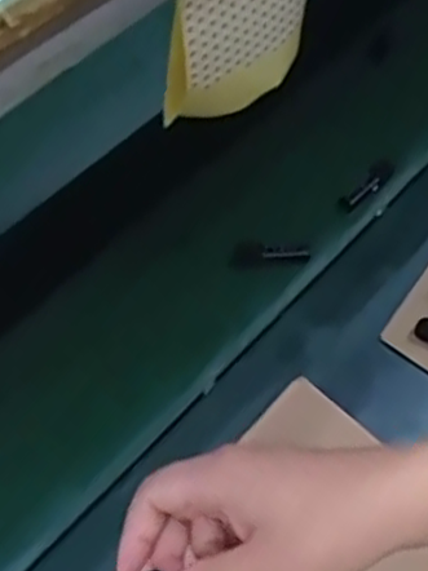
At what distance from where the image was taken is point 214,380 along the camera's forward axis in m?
0.701

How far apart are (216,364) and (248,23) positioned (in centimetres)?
37.1

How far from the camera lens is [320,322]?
705 mm

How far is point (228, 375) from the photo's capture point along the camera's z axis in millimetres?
704

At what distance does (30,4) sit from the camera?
263 mm

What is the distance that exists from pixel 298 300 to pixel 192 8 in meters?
0.399

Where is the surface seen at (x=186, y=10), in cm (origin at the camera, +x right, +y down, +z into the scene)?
(-1.1, -11.2, 34.3)

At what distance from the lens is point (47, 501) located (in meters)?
0.777

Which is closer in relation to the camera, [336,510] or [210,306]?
[336,510]

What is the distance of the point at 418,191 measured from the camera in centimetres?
80.5

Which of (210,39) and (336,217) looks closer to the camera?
(210,39)

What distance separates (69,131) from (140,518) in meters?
0.479

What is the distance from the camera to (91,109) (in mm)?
775

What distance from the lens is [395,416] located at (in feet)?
2.223

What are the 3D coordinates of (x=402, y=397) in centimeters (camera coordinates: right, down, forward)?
(15.4, 9.1, 68.4)

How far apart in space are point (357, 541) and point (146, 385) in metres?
0.450

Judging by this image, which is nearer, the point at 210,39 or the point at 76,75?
the point at 210,39

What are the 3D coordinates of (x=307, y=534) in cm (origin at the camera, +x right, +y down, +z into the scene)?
(3.9, 10.4, 35.5)

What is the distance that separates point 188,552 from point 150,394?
0.369 meters

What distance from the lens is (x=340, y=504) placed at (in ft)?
1.161

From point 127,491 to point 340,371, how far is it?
0.199 meters
